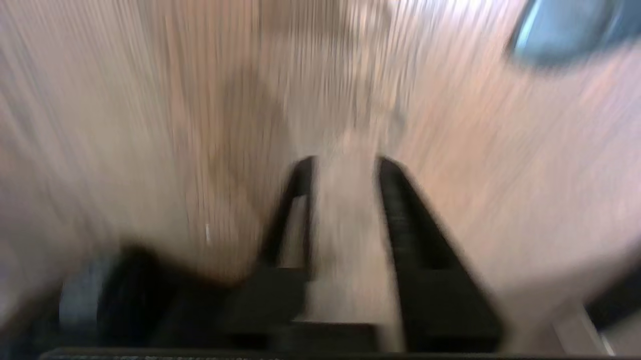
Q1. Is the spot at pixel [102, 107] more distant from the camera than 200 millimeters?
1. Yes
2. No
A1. 1

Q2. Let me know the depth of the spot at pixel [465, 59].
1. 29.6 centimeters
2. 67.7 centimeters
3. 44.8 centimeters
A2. 1

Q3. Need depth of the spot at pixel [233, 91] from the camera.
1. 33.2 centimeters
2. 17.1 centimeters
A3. 1

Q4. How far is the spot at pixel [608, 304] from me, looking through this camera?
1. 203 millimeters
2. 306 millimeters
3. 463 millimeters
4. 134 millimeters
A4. 3

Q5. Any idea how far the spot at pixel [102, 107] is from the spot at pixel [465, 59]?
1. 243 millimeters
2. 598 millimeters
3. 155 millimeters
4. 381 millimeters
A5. 4

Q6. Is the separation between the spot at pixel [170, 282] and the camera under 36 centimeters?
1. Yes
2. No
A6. 2

